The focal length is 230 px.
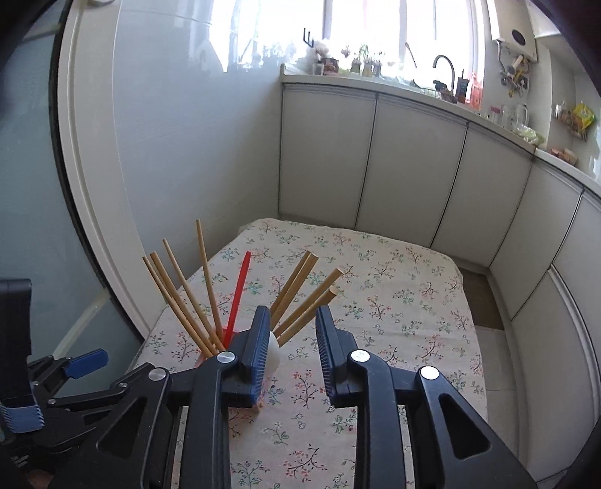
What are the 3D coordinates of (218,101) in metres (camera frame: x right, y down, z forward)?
(-0.209, -0.421, 0.512)

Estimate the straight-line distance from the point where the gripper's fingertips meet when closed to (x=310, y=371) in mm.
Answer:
241

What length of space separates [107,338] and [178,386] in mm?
321

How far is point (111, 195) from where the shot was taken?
0.218 metres

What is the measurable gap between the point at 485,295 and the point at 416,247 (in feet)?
2.473

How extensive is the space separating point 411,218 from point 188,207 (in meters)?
0.925

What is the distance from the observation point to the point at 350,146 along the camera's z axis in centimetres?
89.2

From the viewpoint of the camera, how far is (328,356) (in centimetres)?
8.2

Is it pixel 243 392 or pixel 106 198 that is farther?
pixel 106 198

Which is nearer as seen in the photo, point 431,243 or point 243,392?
point 243,392

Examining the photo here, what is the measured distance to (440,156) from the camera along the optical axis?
763 millimetres

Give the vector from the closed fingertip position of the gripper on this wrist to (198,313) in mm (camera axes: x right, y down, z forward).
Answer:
(-113, 33, 120)

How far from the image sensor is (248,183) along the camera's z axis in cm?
83.1

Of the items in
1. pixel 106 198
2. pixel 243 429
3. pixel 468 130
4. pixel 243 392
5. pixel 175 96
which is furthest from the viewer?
pixel 468 130

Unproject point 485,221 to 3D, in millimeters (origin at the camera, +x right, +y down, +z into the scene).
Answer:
(929, -156, 820)

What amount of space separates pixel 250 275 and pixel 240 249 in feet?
0.272

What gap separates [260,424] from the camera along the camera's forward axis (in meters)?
0.249

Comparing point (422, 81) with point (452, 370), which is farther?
point (422, 81)

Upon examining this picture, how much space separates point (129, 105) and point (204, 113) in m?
0.236

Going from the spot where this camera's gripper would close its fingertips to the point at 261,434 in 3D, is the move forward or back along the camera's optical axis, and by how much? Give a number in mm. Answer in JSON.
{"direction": "forward", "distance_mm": 108}

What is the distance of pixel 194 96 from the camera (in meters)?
0.426

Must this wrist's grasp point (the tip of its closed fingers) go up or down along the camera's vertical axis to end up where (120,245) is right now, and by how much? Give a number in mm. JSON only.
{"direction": "up", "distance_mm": 48}

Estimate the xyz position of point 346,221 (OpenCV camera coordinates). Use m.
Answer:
(0.256, -0.160, 1.103)

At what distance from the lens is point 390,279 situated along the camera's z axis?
1.613 feet

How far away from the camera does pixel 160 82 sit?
317 mm

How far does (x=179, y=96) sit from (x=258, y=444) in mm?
664

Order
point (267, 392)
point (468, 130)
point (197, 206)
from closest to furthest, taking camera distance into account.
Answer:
point (267, 392) → point (197, 206) → point (468, 130)
